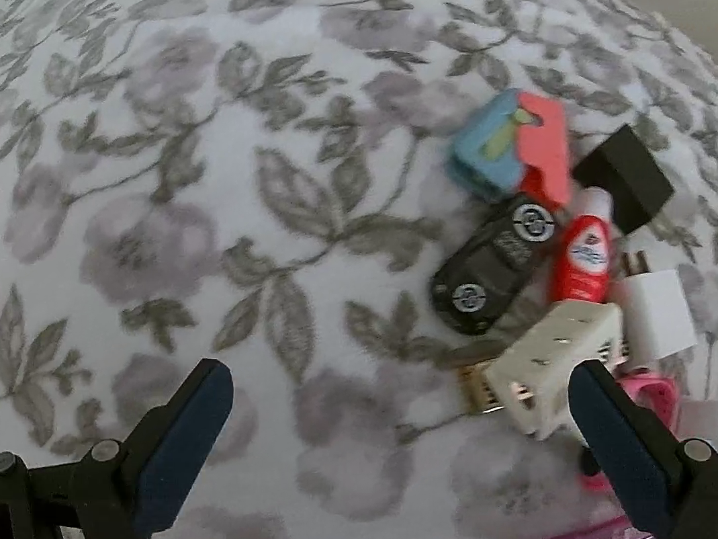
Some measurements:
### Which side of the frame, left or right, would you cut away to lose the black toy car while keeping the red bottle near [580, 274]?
Left

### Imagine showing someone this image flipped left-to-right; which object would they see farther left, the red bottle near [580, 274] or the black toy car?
The red bottle

